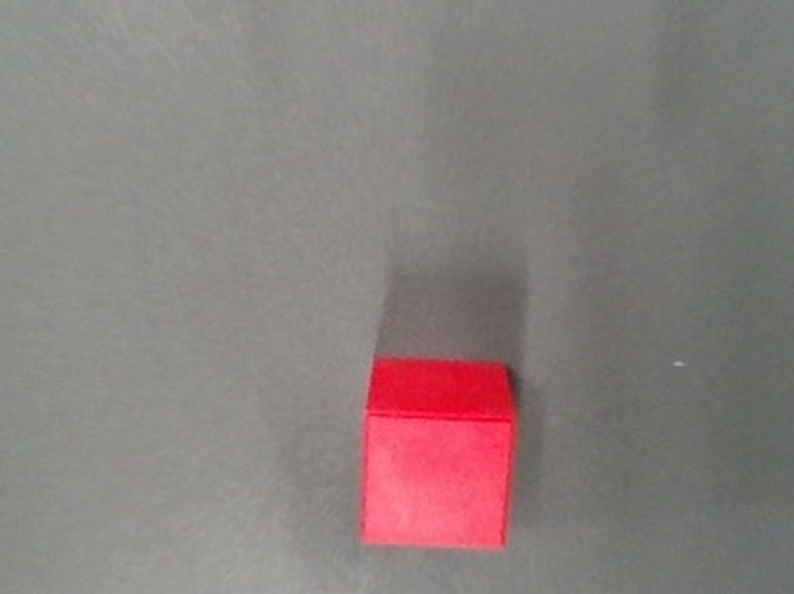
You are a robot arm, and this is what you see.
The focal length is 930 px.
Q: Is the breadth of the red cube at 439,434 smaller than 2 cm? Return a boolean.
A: false
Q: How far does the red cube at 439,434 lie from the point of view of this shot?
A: roughly 21.5 cm
